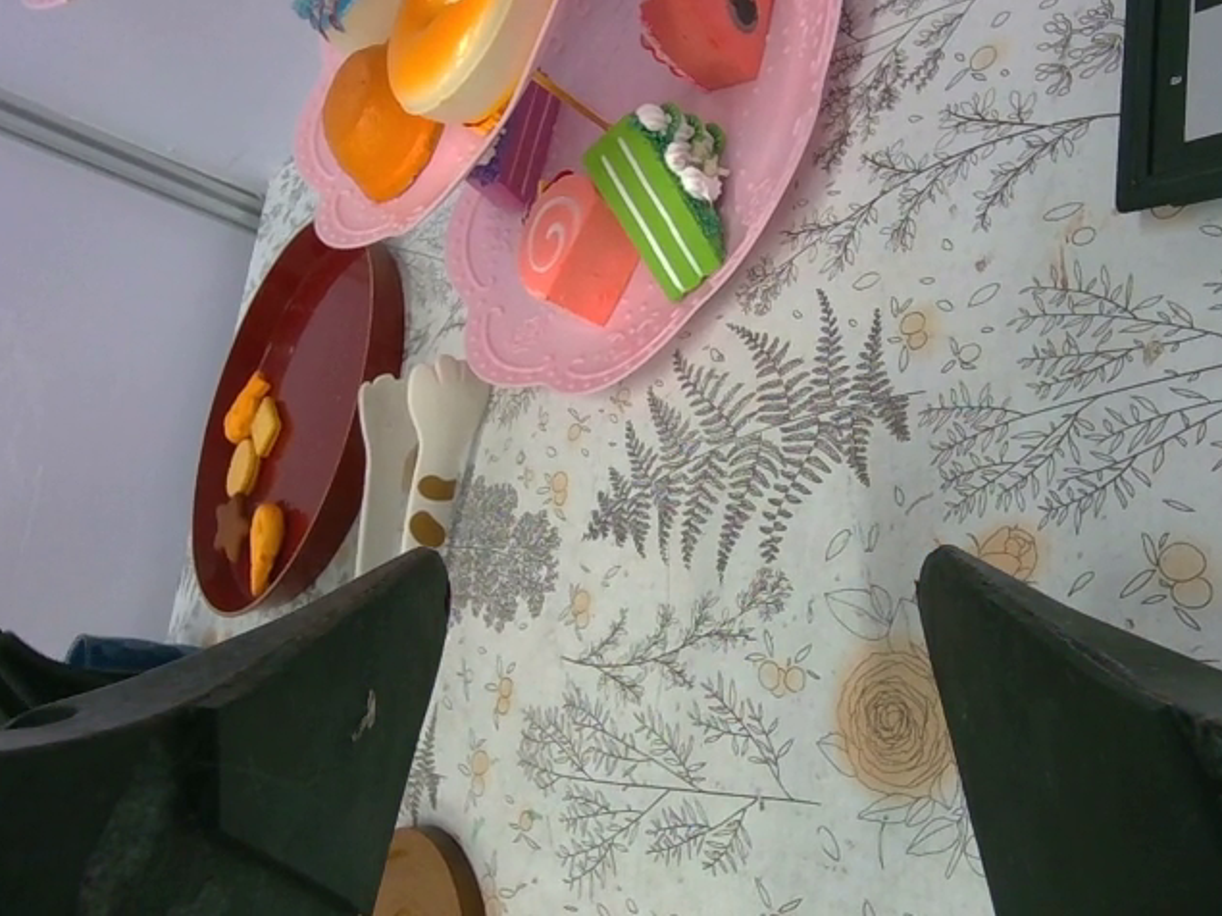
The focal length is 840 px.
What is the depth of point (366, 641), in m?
0.112
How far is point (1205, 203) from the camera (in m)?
0.217
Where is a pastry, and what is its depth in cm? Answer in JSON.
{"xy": [580, 256], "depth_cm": 35.7}
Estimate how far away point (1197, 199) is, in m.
0.208
